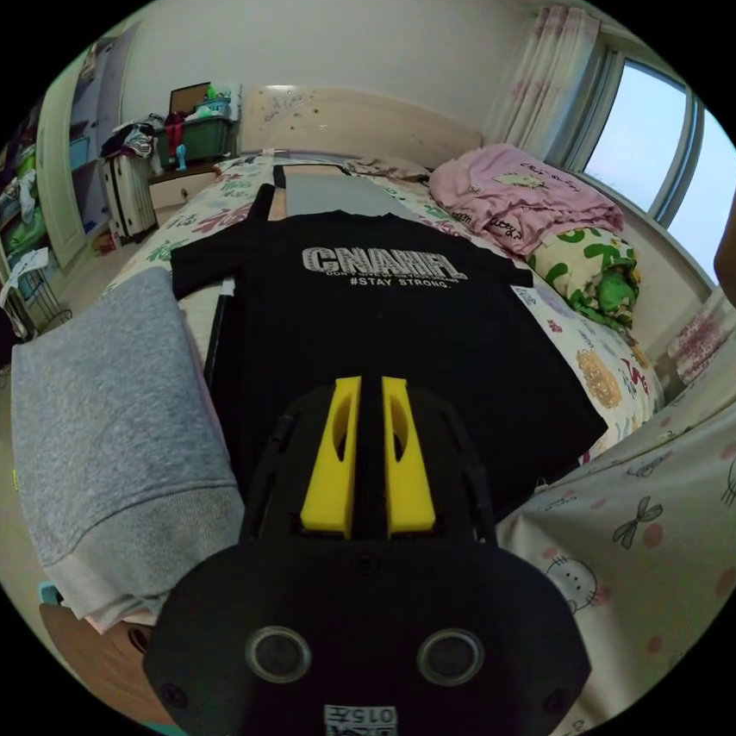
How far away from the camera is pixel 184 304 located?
34.2cm

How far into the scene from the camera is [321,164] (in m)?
1.342

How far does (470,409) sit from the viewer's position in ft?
1.047

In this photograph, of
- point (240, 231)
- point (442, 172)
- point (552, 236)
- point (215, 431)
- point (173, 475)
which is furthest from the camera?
point (442, 172)

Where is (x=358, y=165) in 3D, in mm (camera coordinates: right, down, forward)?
(-67, -1361, 1302)

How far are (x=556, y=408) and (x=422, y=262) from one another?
435 mm

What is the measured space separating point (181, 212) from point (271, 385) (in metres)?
0.934

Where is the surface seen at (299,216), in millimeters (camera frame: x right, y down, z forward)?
(-197, -434, 603)

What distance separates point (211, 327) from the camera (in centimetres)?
32.3

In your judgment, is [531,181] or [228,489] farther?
[531,181]

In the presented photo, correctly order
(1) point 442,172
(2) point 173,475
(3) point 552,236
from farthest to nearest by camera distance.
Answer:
(1) point 442,172, (3) point 552,236, (2) point 173,475

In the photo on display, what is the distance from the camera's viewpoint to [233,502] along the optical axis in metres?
0.160

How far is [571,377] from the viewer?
16.93 inches

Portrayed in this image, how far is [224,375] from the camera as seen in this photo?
0.279 metres

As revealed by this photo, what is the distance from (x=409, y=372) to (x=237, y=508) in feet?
0.861

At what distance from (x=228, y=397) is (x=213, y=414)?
42 mm

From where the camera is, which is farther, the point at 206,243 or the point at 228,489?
the point at 206,243

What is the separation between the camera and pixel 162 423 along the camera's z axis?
15.2 centimetres

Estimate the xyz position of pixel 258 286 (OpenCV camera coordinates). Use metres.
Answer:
(-0.186, -0.139, 0.377)

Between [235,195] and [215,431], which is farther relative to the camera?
[235,195]

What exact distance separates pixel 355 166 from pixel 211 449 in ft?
5.911

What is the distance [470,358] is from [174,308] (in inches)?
17.46

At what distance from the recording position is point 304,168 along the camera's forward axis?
1.224 m
